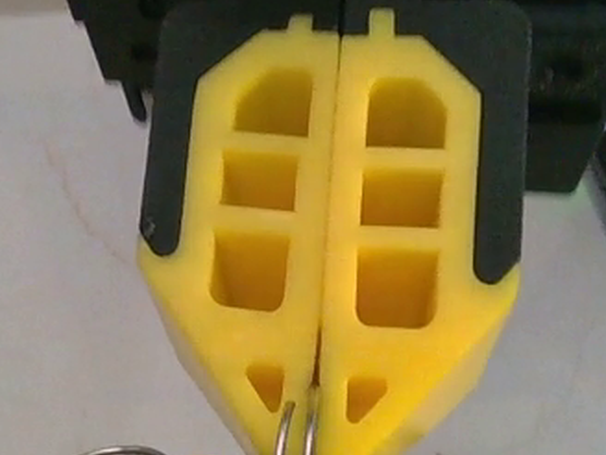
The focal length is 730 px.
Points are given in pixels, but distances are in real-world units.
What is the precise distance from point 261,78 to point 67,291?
0.305 meters

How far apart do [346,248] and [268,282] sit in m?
0.014

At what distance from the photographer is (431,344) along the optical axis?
9.3 cm

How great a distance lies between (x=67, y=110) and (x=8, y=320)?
18.7cm

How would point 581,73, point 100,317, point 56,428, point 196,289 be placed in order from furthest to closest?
point 100,317 → point 56,428 → point 581,73 → point 196,289

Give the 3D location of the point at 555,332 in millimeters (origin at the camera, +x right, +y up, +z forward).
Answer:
(120, -50, 355)

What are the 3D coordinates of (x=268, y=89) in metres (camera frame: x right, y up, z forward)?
(-0.005, 0.020, 0.106)

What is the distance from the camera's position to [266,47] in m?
0.106

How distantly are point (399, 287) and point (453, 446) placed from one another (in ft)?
0.771

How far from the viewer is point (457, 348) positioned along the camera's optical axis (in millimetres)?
93

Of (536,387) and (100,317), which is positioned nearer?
(536,387)

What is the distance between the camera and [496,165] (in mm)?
98

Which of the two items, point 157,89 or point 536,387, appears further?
point 536,387

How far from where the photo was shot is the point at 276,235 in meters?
0.098

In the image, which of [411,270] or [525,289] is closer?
[411,270]

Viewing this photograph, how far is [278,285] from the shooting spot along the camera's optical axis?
0.103 metres

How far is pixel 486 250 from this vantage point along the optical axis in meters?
0.095

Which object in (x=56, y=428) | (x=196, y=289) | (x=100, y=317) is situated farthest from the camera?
(x=100, y=317)

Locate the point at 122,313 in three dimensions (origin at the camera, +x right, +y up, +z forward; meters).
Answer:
(-0.093, -0.044, 0.369)

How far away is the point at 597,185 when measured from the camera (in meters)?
0.428

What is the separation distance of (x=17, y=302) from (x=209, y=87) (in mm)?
310

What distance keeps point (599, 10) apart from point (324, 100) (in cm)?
6.0

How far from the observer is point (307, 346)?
9.3 cm
